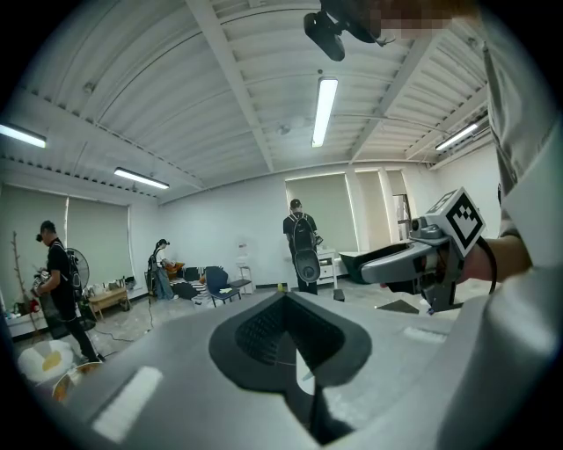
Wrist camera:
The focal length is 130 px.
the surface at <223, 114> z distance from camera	132 centimeters.
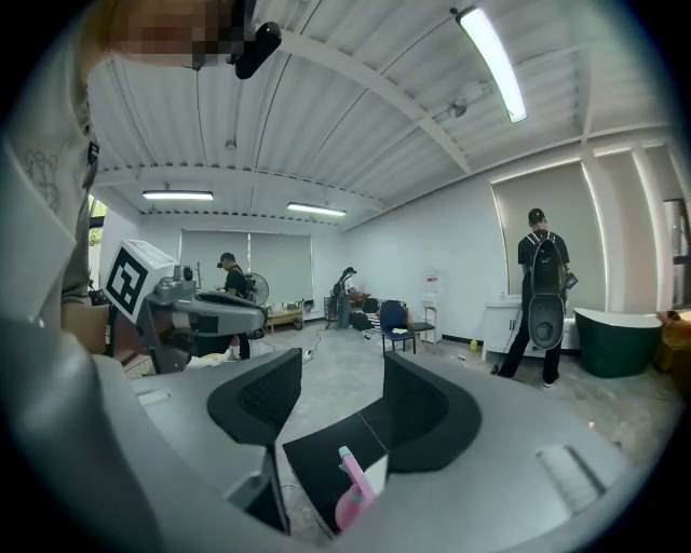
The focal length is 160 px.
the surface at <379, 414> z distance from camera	43 centimeters.
